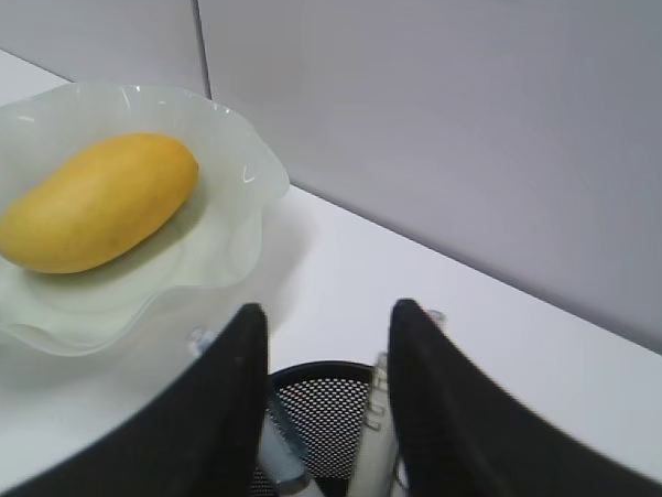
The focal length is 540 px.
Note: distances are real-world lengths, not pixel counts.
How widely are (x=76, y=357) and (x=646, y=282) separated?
297 millimetres

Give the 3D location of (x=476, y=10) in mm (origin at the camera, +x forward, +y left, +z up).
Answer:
(248, -67, 110)

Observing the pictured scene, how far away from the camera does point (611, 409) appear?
261 mm

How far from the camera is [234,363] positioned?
9.2 centimetres

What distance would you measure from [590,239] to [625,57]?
0.10 meters

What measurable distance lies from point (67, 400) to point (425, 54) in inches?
9.58

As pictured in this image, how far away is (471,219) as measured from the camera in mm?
323

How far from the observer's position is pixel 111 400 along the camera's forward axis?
260 millimetres

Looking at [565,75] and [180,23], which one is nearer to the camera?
[565,75]

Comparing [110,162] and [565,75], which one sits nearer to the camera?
[565,75]

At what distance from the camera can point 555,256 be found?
30.7 cm

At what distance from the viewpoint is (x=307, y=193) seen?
37.9 cm

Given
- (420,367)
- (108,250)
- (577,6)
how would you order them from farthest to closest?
1. (108,250)
2. (577,6)
3. (420,367)

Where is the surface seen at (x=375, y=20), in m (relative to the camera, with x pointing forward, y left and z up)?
(0.279, -0.023, 0.119)

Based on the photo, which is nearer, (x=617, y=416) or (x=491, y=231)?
(x=617, y=416)

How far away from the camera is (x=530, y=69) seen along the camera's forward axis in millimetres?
251

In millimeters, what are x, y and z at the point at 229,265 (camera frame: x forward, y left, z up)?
(293, 55, -9)

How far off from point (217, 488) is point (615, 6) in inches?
9.21

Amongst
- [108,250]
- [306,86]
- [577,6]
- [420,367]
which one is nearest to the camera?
[420,367]

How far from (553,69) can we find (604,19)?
1.15 inches

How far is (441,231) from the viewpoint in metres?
0.34

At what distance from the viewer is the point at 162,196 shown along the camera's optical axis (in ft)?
1.05

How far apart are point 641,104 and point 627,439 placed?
0.15 metres
